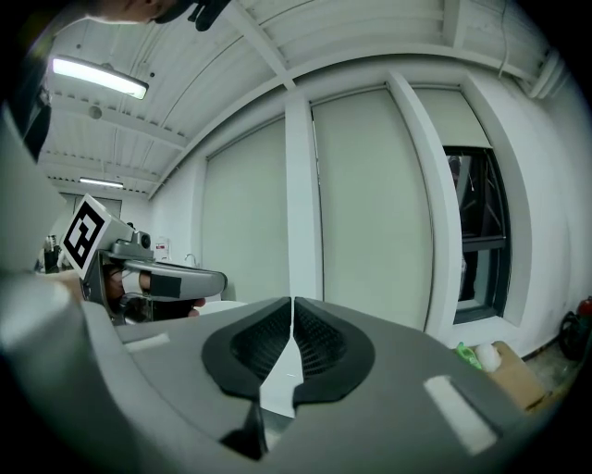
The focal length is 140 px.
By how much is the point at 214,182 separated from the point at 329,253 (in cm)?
192.1

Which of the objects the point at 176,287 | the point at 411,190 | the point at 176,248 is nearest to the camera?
the point at 176,287

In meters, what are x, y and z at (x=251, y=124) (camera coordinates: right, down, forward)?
(-0.571, -1.380, 1.471)

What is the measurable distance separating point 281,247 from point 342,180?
2.537ft

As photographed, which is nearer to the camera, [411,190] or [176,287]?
[176,287]

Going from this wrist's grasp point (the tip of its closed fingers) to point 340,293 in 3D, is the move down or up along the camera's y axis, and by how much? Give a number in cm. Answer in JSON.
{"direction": "down", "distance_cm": 42.6}

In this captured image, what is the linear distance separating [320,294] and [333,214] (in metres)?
0.638

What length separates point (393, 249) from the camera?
2.820 feet

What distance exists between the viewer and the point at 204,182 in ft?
6.563

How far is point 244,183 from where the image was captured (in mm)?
1532

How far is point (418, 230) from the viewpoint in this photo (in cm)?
78.1

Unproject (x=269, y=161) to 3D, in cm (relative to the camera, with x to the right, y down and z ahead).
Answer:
(-28.1, -76.0, 137.8)

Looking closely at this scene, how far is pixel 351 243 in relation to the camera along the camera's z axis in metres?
1.001

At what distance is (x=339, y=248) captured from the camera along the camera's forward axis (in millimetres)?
1042

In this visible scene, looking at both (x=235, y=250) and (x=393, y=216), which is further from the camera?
(x=235, y=250)

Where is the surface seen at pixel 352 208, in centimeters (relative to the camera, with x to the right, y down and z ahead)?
(43.1, -18.4, 100.8)

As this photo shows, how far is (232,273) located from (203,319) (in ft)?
5.586

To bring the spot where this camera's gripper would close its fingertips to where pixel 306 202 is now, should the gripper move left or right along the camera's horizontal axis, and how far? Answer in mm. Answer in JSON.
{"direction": "right", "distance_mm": 84}

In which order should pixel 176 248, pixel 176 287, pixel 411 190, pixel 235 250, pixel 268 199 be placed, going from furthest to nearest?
pixel 176 248
pixel 235 250
pixel 268 199
pixel 411 190
pixel 176 287

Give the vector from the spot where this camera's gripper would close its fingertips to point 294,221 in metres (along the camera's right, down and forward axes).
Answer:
(-0.004, -0.138, 0.933)

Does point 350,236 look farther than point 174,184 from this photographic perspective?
No

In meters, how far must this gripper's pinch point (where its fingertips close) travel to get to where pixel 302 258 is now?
0.902

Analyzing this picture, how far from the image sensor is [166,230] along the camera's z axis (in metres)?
2.457

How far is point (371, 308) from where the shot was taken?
2.954 feet

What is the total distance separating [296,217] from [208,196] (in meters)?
1.661

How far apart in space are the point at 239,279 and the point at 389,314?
150.3cm

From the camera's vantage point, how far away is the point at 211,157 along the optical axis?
197.4 cm
